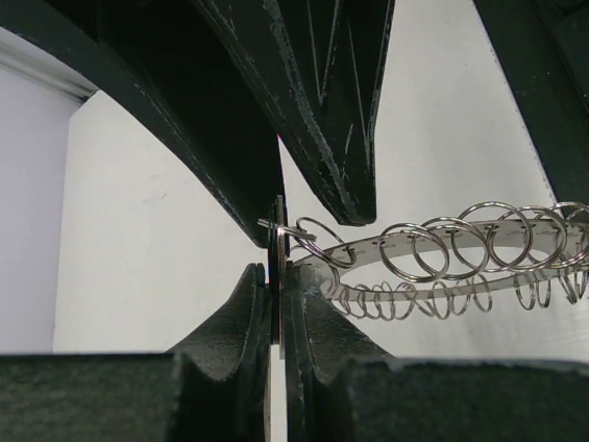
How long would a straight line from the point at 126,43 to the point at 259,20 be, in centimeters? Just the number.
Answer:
4.5
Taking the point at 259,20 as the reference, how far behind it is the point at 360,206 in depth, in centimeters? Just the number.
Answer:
2.1
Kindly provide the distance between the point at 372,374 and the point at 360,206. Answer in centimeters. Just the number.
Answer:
10.0
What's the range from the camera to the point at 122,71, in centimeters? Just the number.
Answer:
13.1
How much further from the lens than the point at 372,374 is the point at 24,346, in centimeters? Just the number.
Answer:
62.6
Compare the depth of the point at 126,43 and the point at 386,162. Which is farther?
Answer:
point at 386,162
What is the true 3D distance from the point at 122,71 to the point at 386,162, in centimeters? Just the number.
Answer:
29.2
